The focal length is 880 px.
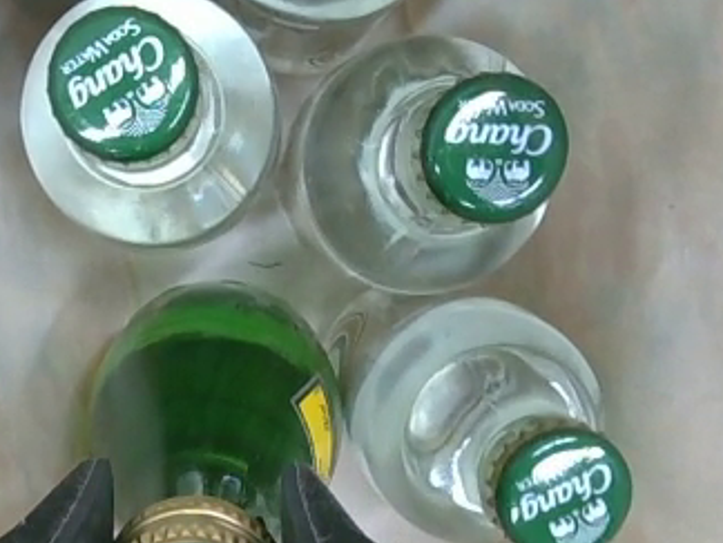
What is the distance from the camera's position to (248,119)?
210 millimetres

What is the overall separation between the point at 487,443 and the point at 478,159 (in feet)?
0.196

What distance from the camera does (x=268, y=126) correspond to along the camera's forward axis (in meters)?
0.219

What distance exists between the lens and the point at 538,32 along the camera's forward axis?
0.256m

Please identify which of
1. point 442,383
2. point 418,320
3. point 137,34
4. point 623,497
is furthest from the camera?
point 418,320

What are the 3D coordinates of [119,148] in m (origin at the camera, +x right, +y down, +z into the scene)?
(-0.044, -0.022, 0.157)

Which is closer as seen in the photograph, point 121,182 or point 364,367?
point 121,182

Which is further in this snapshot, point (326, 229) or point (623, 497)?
point (326, 229)

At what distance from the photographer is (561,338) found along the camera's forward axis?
0.748 feet

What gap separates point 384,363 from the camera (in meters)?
0.232

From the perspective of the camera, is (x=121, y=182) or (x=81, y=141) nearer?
(x=81, y=141)

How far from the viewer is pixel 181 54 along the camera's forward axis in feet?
0.515

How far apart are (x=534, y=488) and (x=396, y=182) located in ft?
0.222

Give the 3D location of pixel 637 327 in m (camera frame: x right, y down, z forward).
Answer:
(0.069, 0.015, 0.233)

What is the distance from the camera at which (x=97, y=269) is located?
0.863 ft

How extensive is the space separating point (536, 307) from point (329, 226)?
8.7cm

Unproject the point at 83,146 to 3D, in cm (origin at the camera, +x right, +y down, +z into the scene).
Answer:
(-5.0, -2.3, 15.7)

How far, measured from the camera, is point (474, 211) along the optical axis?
0.167 m

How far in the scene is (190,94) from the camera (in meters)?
0.159

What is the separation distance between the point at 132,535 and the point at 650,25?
0.158m

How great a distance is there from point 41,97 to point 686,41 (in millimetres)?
136

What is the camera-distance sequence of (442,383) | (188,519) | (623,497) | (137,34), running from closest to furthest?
1. (188,519)
2. (137,34)
3. (623,497)
4. (442,383)
